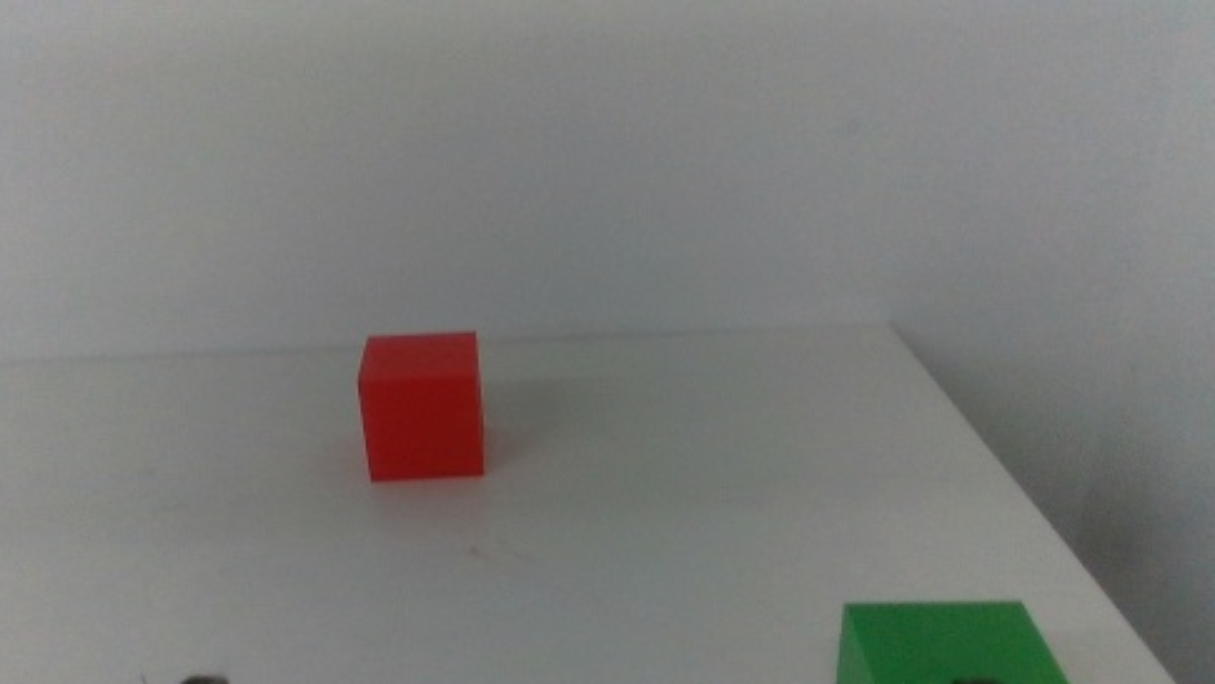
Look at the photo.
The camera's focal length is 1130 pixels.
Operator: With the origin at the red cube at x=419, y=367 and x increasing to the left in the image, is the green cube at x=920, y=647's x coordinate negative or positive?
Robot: negative
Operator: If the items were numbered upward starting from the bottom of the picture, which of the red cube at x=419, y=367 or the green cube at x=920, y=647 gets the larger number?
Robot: the red cube
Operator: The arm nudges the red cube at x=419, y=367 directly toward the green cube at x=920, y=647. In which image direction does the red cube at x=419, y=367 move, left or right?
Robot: right
